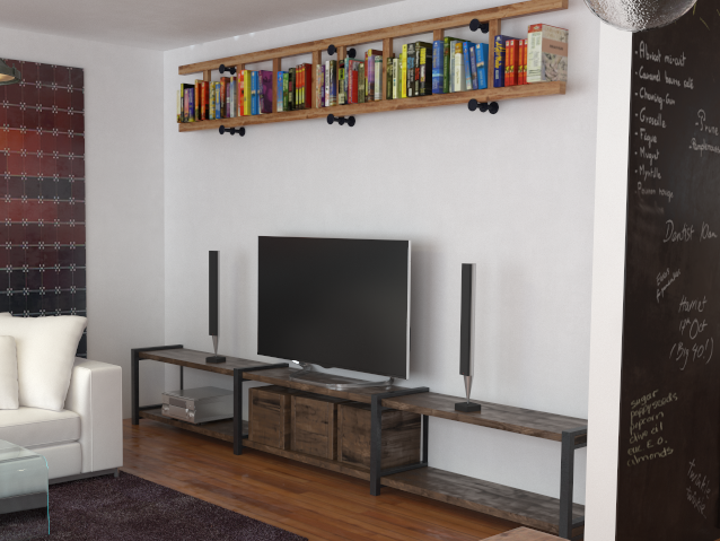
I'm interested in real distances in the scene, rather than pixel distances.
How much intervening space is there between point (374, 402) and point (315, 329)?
0.75 meters

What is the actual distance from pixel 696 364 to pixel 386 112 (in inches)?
81.0

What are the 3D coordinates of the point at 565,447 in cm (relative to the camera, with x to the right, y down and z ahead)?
(85, 73, 411)

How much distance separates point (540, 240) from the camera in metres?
4.65

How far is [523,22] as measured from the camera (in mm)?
4696

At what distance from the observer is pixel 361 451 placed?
5.14 meters

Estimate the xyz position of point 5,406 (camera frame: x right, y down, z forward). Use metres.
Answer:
(-1.75, 0.67, 4.92)

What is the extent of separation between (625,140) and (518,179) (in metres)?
1.06

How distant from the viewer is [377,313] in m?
5.17

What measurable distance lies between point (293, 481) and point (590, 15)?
2.72 m

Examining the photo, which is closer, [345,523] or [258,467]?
[345,523]

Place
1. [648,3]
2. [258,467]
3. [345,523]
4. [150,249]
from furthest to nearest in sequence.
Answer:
1. [150,249]
2. [258,467]
3. [345,523]
4. [648,3]

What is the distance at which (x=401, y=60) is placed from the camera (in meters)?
5.06

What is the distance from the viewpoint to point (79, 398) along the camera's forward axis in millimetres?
5050

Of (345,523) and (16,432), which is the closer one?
(345,523)

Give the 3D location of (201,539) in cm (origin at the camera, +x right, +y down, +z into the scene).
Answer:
(-67, 113, 417)

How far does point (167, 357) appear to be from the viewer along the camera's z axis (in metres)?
6.36

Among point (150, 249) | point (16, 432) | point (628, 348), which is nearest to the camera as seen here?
point (628, 348)

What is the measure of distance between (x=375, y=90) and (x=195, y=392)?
92.6 inches

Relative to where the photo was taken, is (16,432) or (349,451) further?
(349,451)

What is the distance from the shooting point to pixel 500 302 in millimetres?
4825

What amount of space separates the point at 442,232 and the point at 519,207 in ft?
1.63

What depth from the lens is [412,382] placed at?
5.27 m
